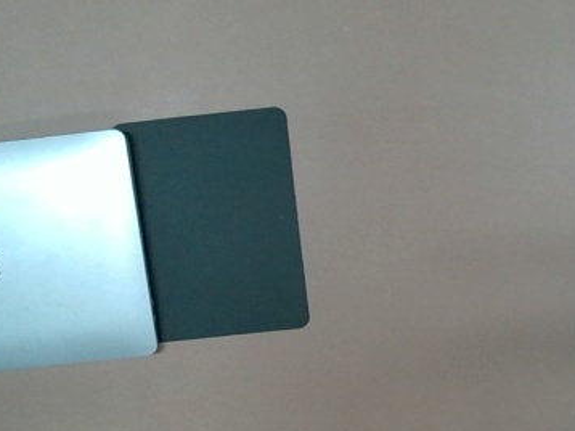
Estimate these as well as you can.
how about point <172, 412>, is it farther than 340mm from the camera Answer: Yes
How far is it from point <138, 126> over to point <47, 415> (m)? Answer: Around 0.295m
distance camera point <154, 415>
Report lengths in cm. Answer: Around 61.4cm
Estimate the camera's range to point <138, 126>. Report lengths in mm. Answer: Around 603mm
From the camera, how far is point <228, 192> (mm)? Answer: Around 596mm
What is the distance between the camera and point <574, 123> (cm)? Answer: Around 56.1cm
